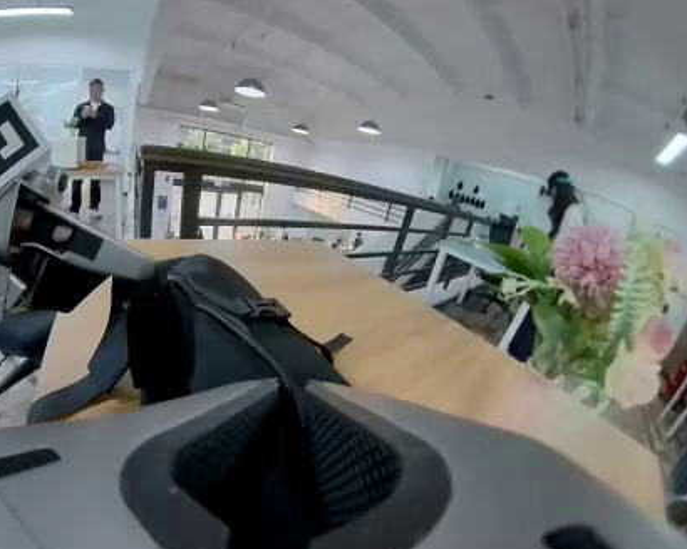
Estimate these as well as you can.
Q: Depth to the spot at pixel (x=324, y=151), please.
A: Approximately 5821 mm.
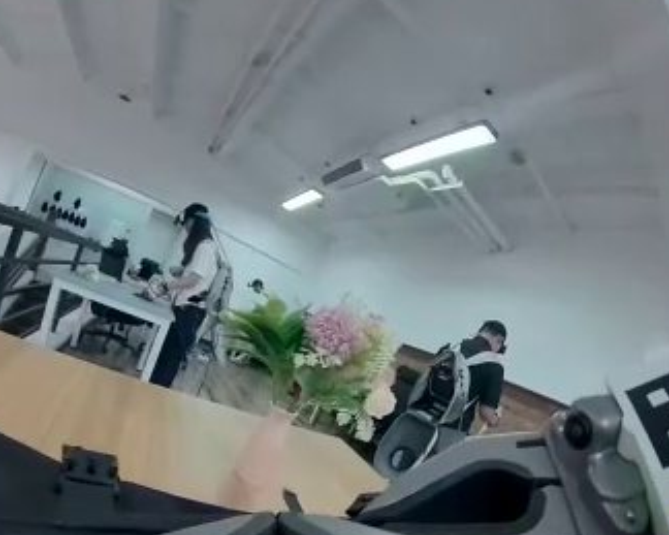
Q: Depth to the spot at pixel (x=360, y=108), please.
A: Approximately 3507 mm.
